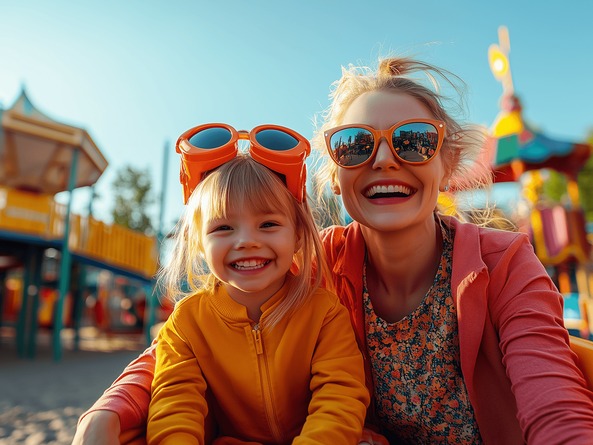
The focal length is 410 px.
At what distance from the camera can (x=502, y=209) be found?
3175 mm

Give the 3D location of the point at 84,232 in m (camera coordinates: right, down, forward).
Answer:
(-4.91, 0.23, 9.39)

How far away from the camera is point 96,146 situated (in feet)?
31.6

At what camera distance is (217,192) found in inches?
56.8

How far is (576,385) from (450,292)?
19.8 inches

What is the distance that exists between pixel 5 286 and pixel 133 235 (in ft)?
9.84

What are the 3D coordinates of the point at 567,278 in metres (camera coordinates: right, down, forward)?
(6.38, 1.31, 9.58)

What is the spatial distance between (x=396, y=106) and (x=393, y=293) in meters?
0.73

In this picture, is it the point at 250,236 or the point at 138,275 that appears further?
the point at 138,275

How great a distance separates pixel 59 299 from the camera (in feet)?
27.9

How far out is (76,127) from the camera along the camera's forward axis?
8.80m

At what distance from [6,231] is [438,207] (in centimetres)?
900

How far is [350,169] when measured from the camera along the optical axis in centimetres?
147

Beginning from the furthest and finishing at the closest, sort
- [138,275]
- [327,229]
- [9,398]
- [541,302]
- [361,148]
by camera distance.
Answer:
[138,275], [9,398], [327,229], [361,148], [541,302]

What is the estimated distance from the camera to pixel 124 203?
75.8 ft

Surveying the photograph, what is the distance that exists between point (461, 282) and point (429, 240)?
0.29 meters

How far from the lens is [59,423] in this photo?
3.90m

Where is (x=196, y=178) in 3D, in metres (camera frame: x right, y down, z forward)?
(-0.39, -0.17, 1.57)

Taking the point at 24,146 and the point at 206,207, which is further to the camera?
the point at 24,146

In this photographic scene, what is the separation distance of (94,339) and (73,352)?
4436mm

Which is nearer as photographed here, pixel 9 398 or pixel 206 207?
pixel 206 207

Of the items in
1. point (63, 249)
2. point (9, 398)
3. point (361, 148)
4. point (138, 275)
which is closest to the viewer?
point (361, 148)

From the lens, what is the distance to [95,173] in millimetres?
10664
